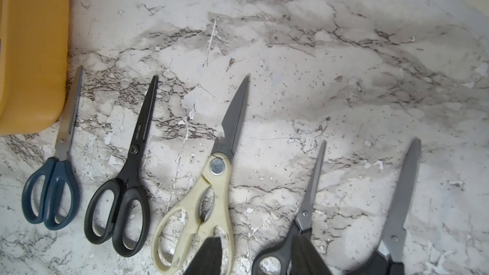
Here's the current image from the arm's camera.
1. How far past the fingertips, in the pointing direction, is the blue handle near <45, 171>?
The blue handle near <45, 171> is 0.126m ahead.
2. How far past the fingertips, in the pointing direction, is the long black scissors near <382, 271>?
The long black scissors near <382, 271> is 0.047m ahead.
3. How far sideways must you move the gripper to be aligned with the long black scissors near <382, 271>?
Approximately 0.109m right.
4. How far left or right should I steer the arm to line up with the blue handle near <45, 171>?
It comes to 0.228m left.
5. Vertically, in the tool's frame, how far is it from the tool tip's line to the long black scissors near <382, 271>?
0.089m down.
